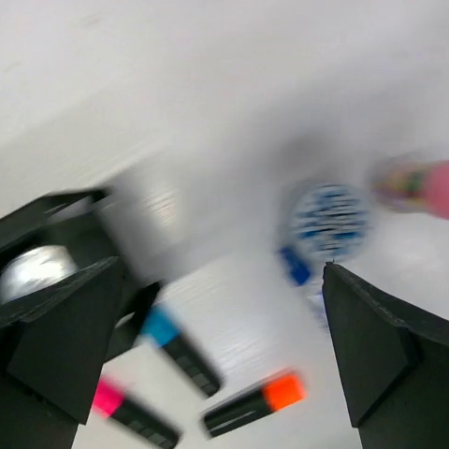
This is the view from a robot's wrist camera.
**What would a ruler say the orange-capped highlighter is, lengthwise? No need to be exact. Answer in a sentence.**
My estimate is 10 centimeters.

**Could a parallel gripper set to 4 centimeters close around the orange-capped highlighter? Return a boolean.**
True

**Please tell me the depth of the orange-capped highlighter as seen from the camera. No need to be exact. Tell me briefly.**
Depth: 36 centimeters.

